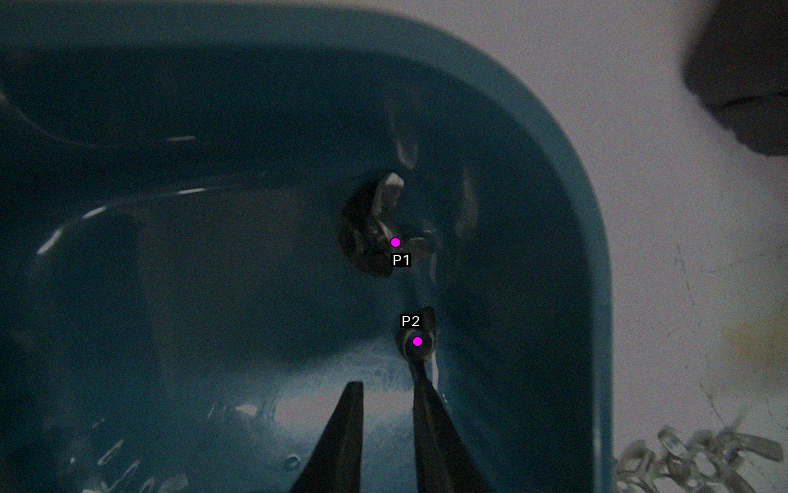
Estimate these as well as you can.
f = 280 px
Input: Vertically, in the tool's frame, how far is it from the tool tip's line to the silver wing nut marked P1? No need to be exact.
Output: 4 cm up
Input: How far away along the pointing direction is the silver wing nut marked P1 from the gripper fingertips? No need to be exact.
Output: Roughly 3 cm
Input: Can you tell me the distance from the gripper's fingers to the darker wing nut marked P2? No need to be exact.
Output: Roughly 3 cm
